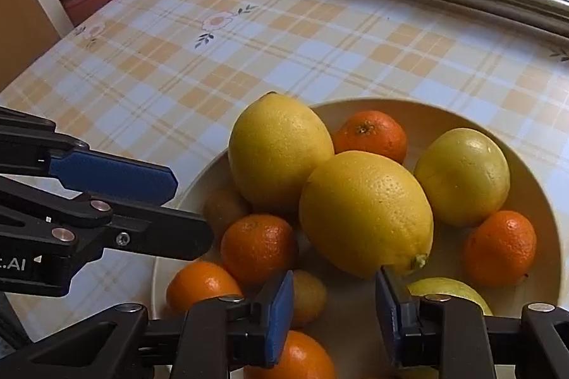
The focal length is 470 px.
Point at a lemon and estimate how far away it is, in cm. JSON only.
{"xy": [363, 210], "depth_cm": 19.2}
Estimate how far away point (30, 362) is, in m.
0.060
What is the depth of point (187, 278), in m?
0.202
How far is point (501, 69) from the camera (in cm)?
30.7
